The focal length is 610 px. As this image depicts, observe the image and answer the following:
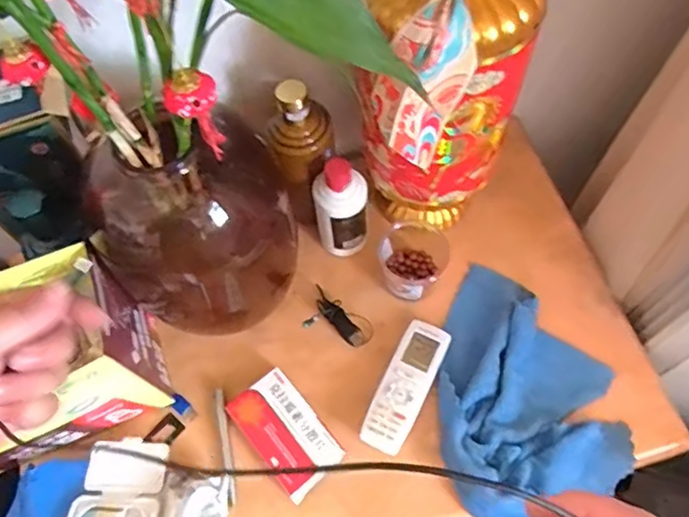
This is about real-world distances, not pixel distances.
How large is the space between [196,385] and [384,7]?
1.517ft

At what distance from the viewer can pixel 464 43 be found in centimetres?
48.1

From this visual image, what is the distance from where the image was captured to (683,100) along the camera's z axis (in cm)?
60.5

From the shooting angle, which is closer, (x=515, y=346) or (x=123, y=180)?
(x=123, y=180)

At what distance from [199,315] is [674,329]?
533 mm

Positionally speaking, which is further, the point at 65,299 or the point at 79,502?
the point at 79,502

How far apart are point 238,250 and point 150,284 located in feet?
0.34

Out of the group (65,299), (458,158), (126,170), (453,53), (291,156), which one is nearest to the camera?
(65,299)

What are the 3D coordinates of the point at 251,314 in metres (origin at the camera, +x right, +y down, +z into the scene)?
(-0.103, 0.062, 0.685)

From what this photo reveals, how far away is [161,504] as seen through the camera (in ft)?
2.08

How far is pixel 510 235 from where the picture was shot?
78.2cm

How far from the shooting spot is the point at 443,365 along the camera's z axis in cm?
71.3

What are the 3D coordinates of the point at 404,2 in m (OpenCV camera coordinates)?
(0.048, -0.209, 0.501)

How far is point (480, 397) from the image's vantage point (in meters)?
0.68

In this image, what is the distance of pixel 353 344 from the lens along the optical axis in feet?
2.42

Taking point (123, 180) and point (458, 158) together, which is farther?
point (458, 158)

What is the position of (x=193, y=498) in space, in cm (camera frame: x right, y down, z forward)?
(-15.4, 24.5, 62.7)

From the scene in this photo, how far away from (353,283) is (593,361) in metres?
0.30

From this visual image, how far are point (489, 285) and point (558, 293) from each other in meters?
0.09

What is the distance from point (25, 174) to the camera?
2.025 feet

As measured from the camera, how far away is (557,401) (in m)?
0.69

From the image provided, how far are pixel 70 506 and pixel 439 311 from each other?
0.46 m

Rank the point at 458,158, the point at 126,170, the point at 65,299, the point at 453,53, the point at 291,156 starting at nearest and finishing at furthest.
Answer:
the point at 65,299 < the point at 453,53 < the point at 126,170 < the point at 458,158 < the point at 291,156
